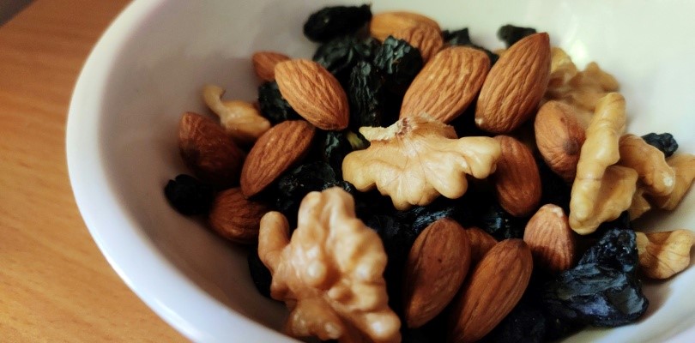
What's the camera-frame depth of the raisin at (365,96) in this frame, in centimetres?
~17.2 cm.
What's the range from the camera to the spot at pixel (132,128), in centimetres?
~16.2 cm.
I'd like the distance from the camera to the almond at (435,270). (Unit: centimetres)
~14.1 cm.
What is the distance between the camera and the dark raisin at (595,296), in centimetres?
~14.5 cm.
